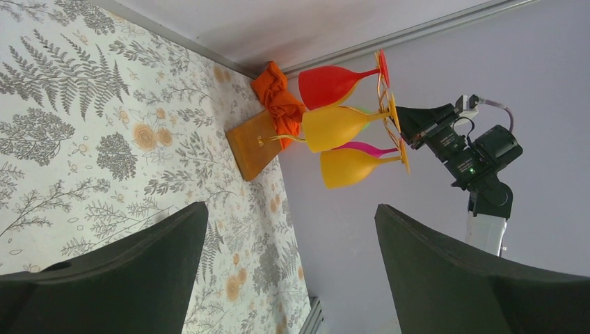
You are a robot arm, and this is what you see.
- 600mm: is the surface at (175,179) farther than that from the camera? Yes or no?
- No
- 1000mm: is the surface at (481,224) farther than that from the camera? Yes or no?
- No
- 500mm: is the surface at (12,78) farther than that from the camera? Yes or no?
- No
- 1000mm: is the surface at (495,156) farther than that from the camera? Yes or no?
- No
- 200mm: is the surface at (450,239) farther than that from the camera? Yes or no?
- No
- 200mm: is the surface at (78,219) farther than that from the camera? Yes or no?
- Yes
